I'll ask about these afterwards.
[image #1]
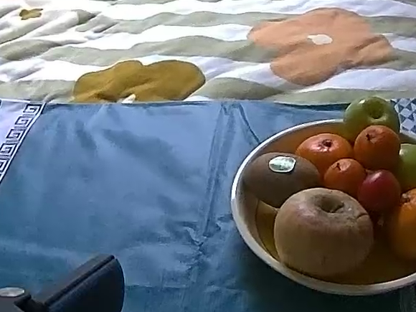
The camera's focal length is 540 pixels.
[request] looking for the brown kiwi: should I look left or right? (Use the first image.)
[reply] Right
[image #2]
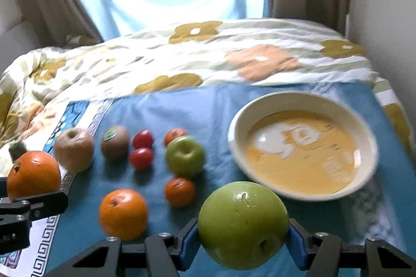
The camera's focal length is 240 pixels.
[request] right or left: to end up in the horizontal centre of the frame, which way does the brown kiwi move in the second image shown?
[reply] Right
